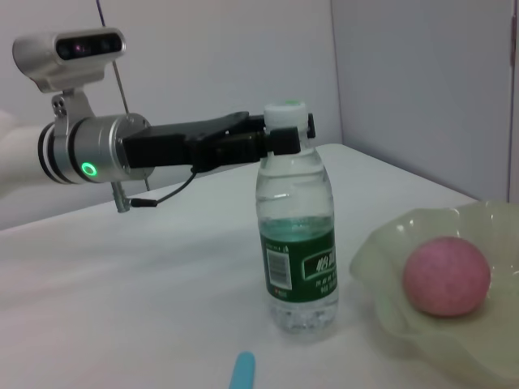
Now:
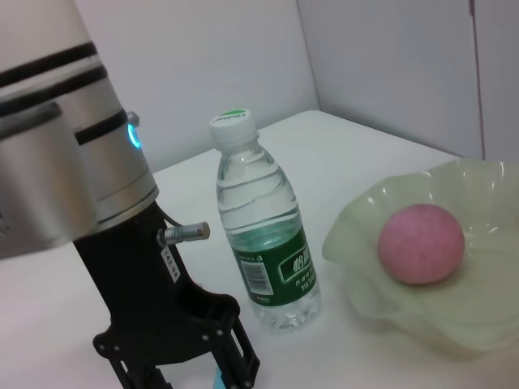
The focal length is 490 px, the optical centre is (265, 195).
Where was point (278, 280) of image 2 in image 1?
[299, 276]
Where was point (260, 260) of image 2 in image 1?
[286, 251]
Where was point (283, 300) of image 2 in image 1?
[300, 298]
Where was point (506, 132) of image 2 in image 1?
out of view
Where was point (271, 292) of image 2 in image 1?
[289, 287]
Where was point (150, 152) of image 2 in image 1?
hidden
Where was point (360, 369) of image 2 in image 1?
[376, 375]
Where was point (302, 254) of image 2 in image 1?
[327, 255]
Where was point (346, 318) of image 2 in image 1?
[362, 328]
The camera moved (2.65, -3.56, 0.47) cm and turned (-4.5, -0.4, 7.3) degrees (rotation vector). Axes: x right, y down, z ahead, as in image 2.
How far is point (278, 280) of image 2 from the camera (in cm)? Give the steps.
In image 1: (299, 276)
Lens distortion: small
Corrected for the turn = (299, 276) rotated by (4.5, 0.4, -7.3) degrees = (310, 232)
Shift in y = 232 - 280 = -48 px
Pixels from centre = 232 - 195 = 37 px
Depth = (focal length · move down - pixels from centre · move ahead) / shift = (490 · (-3.56) - 37 · 0.47) / (-48) = (-1744.4 - 17.39) / (-48) = -1761.79 / (-48) = 36.7 cm
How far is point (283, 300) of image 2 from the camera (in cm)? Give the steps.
In image 1: (300, 298)
Lens distortion: small
Corrected for the turn = (300, 298) rotated by (4.5, 0.4, -7.3) degrees = (313, 253)
Shift in y = 253 - 300 = -47 px
Pixels from centre = 253 - 195 = 58 px
Depth = (focal length · move down - pixels from centre · move ahead) / shift = (490 · (-3.56) - 58 · 0.47) / (-47) = (-1744.4 - 27.26) / (-47) = -1771.66 / (-47) = 37.7 cm
